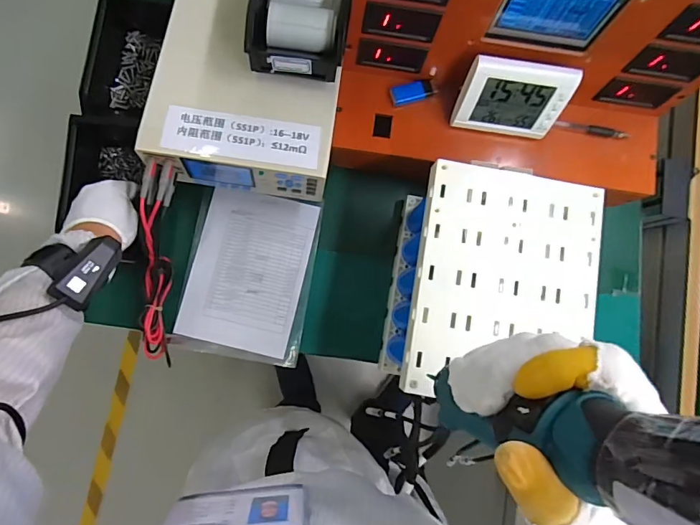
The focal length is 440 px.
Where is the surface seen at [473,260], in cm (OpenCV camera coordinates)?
(12.1, -0.3, 44.6)

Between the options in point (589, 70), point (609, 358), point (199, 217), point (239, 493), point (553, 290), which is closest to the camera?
point (609, 358)

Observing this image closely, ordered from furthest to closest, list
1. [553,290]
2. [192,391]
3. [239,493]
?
1. [192,391]
2. [553,290]
3. [239,493]

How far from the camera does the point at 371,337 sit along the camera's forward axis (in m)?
0.594

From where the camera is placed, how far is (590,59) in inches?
19.06

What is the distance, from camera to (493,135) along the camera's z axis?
0.555m

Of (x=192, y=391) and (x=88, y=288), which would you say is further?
(x=192, y=391)

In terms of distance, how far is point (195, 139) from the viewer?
0.466 metres

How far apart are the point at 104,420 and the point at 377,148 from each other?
119.5 cm

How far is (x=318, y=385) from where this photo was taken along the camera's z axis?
4.215 feet

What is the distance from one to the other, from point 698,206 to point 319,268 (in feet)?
1.682

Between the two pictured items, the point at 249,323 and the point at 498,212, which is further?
the point at 249,323

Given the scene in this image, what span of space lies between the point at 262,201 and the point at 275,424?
12.48 inches

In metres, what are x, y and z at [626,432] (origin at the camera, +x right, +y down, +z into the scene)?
(0.101, 0.062, 0.173)

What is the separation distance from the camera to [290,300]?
58.5 centimetres

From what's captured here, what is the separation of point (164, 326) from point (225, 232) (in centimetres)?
14.6

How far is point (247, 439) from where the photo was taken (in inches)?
22.87

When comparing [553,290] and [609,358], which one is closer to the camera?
[609,358]

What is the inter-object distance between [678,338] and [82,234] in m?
0.737

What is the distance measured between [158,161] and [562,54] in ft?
1.522

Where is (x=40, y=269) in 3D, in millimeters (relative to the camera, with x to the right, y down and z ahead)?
(-289, 6, 386)

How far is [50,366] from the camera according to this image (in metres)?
0.334

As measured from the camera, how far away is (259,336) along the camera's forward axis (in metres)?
0.575
